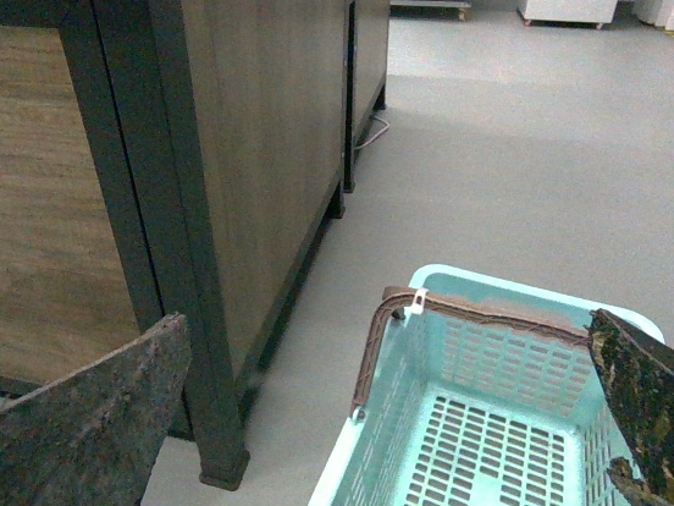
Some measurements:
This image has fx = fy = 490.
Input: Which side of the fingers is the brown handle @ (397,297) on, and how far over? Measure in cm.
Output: right: 4.9
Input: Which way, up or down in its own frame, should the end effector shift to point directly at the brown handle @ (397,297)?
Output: down
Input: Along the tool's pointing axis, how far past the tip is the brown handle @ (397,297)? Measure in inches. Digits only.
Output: 10.9
